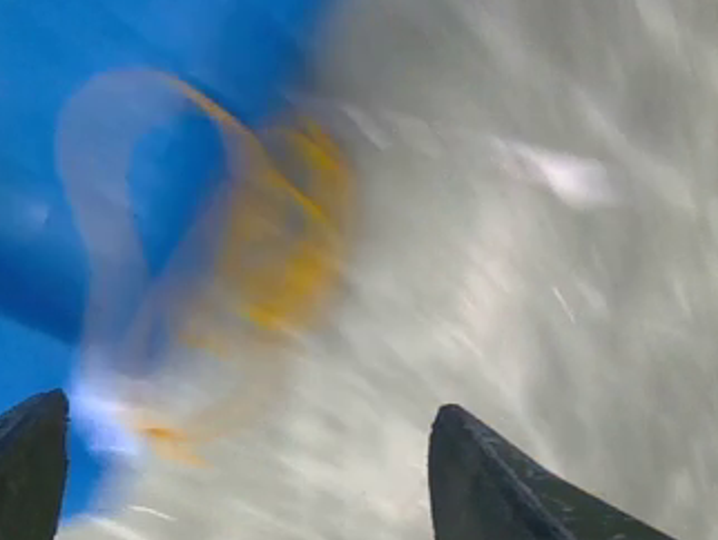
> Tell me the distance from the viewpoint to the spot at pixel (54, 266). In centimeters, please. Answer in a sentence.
Relative to the camera, the spot at pixel (54, 266) sits at a depth of 23.2 centimeters.
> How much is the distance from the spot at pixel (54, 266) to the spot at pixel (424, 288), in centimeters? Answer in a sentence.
The actual distance between the spot at pixel (54, 266) and the spot at pixel (424, 288) is close to 10.1 centimeters.
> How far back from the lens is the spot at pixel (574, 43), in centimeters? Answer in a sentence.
Looking through the camera, the spot at pixel (574, 43) is about 22.9 centimeters away.
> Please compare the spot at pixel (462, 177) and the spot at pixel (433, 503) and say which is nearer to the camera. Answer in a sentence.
In the depth comparison of the spot at pixel (462, 177) and the spot at pixel (433, 503), the closer one is the spot at pixel (433, 503).
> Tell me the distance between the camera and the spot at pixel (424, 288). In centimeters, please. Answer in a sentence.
From the viewpoint of this photo, the spot at pixel (424, 288) is 24.2 centimeters away.
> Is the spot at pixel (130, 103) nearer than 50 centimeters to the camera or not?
Yes.
